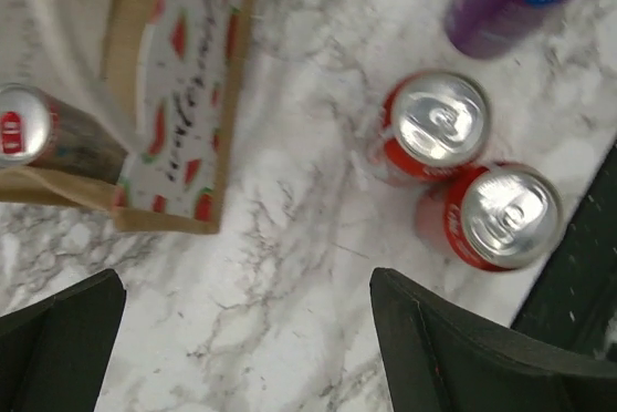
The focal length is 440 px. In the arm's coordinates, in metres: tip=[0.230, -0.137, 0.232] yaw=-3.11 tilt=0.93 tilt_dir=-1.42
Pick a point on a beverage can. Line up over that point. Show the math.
Beverage can: pixel (431, 133)
Where the gripper would land: (299, 257)
Offset right in the image ~ 0.084 m
Offset up in the image ~ 0.072 m
Image right, in the arm's axes = (cos(yaw), sin(yaw)) = (cos(-3.11), sin(-3.11)) = (-1.000, -0.032)
Image up, in the arm's axes = (-sin(yaw), cos(yaw)) = (0.032, -1.000)
Move = offset right * image right + offset up * image up = 0.084 * (-1.000, -0.032) + 0.072 * (0.032, -1.000) = (-0.082, -0.075) m
Goal = tip + move = (0.230, -0.137) + (-0.082, -0.075) = (0.148, -0.212) m
Distance to move = sqrt((-0.082)**2 + (-0.075)**2) = 0.111 m
Already lined up (within 0.02 m)? 0.111 >= 0.02, so no
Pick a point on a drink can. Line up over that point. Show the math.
Drink can: pixel (495, 219)
Where the gripper would land: (299, 257)
Offset right in the image ~ 0.118 m
Offset up in the image ~ 0.024 m
Image right, in the arm's axes = (cos(yaw), sin(yaw)) = (cos(-3.11), sin(-3.11)) = (-1.000, -0.032)
Image up, in the arm's axes = (-sin(yaw), cos(yaw)) = (0.032, -1.000)
Move = offset right * image right + offset up * image up = 0.118 * (-1.000, -0.032) + 0.024 * (0.032, -1.000) = (-0.117, -0.028) m
Goal = tip + move = (0.230, -0.137) + (-0.117, -0.028) = (0.113, -0.165) m
Distance to move = sqrt((-0.117)**2 + (-0.028)**2) = 0.120 m
Already lined up (within 0.02 m)? 0.120 >= 0.02, so no
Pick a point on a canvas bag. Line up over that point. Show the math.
Canvas bag: pixel (136, 8)
Where the gripper would land: (299, 257)
Offset right in the image ~ -0.139 m
Offset up in the image ~ 0.221 m
Image right, in the arm's axes = (cos(yaw), sin(yaw)) = (cos(-3.11), sin(-3.11)) = (-1.000, -0.032)
Image up, in the arm's axes = (-sin(yaw), cos(yaw)) = (0.032, -1.000)
Move = offset right * image right + offset up * image up = -0.139 * (-1.000, -0.032) + 0.221 * (0.032, -1.000) = (0.146, -0.217) m
Goal = tip + move = (0.230, -0.137) + (0.146, -0.217) = (0.376, -0.354) m
Distance to move = sqrt(0.146**2 + (-0.217)**2) = 0.262 m
Already lined up (within 0.02 m)? 0.262 >= 0.02, so no
